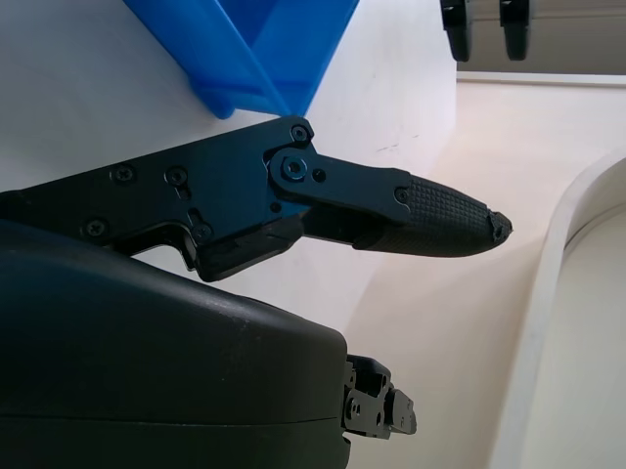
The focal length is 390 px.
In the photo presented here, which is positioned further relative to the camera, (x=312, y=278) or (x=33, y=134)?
(x=312, y=278)

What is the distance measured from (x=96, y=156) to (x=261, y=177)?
182mm

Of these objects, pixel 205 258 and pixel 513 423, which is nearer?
pixel 205 258

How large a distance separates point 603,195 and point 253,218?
1.227m

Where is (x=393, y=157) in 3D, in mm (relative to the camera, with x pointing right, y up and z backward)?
(114, 123, -606)

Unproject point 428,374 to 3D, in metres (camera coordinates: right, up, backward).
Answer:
(0.234, -0.303, -0.832)

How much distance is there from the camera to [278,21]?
0.300 m

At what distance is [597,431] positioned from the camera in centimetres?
76.0

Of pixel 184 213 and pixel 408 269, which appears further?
pixel 408 269

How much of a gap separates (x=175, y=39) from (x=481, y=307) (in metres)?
0.878

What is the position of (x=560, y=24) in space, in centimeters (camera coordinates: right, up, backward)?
(99.7, 87.7, -158.3)

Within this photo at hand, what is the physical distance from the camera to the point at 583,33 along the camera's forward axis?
5.130 feet

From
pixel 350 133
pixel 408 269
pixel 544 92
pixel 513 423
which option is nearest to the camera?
pixel 350 133

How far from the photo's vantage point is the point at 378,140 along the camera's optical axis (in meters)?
0.543

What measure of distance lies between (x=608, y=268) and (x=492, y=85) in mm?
856

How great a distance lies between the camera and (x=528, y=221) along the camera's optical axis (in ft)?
3.460

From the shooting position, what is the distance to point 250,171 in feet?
0.283

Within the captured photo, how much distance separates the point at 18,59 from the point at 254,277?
0.803 ft

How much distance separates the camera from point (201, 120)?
27.8cm

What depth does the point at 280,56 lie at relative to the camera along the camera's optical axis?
0.283 meters

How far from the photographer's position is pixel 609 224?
108.1cm

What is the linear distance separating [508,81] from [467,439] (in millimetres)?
1345

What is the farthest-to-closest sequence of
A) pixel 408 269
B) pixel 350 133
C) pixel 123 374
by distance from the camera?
pixel 408 269, pixel 350 133, pixel 123 374
